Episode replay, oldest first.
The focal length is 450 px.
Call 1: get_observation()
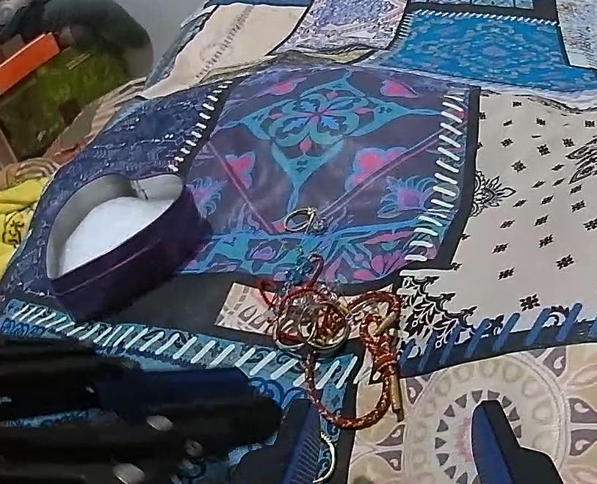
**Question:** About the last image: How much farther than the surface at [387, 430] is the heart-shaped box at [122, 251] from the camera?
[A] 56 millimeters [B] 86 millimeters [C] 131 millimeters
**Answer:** [B]

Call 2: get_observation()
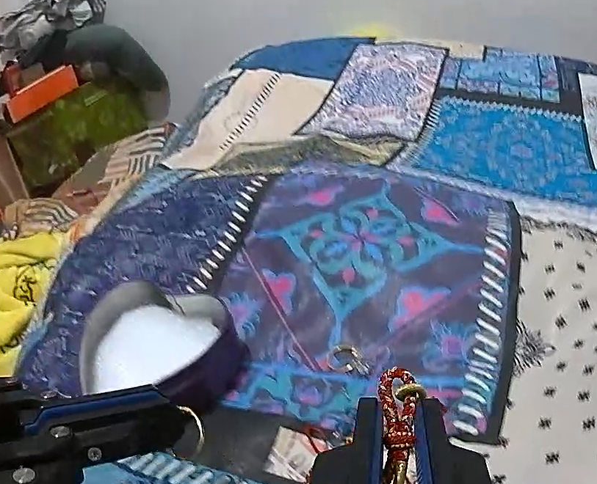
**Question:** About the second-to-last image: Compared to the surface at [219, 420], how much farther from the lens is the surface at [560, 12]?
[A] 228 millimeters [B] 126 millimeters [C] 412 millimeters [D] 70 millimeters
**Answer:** [C]

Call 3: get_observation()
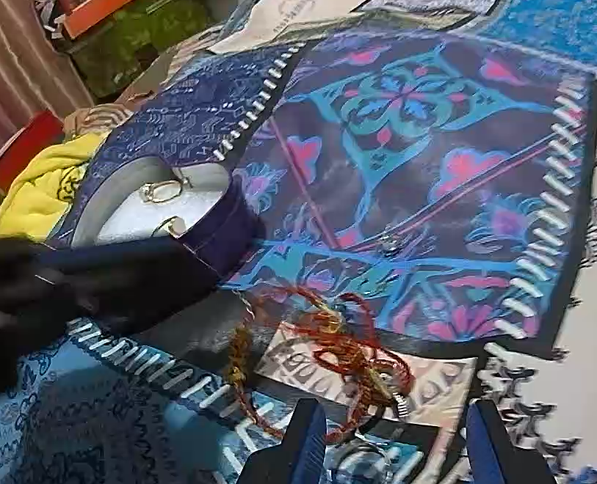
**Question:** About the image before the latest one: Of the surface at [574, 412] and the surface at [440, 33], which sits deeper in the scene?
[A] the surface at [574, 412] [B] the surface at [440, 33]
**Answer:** [B]

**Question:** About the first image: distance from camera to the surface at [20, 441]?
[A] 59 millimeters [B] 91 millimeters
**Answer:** [B]

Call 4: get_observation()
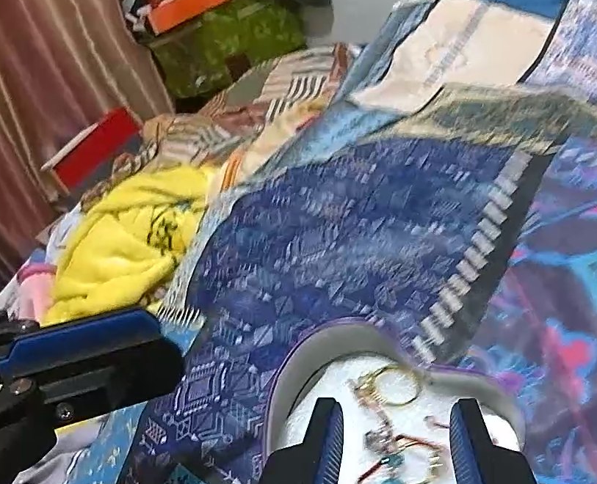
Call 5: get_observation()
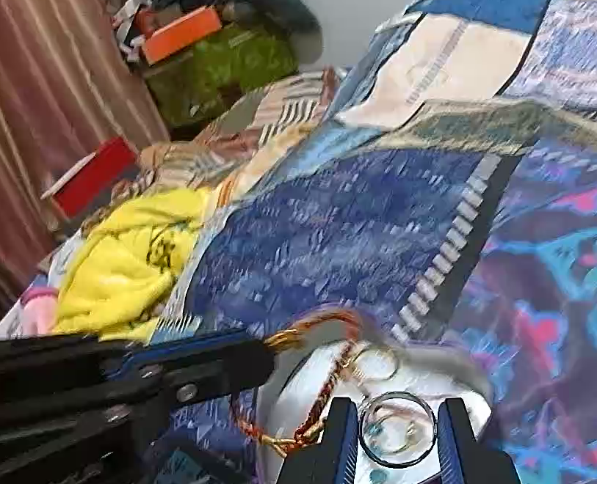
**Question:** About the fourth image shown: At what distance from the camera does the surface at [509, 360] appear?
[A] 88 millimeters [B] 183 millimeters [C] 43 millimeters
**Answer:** [B]

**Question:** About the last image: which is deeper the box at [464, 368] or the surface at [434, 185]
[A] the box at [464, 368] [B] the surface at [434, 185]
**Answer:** [B]

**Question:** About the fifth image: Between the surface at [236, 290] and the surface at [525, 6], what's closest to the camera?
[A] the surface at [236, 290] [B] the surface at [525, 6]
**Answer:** [A]

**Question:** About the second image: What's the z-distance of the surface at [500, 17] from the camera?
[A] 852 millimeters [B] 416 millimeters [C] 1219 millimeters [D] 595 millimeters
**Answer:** [C]

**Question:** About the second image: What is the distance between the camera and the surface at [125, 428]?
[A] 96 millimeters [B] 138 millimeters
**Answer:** [B]

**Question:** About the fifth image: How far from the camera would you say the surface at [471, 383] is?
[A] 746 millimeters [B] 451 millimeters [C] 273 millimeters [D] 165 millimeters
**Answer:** [D]

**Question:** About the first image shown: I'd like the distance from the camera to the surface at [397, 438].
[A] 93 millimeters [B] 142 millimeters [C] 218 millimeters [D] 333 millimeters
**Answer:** [B]

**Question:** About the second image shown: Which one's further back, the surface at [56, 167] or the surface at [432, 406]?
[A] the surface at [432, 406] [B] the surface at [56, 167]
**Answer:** [B]

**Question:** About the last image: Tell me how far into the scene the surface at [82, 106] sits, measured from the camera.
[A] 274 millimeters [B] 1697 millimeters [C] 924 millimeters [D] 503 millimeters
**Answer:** [B]

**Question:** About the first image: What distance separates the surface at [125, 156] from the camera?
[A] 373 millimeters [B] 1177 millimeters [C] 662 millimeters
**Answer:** [A]

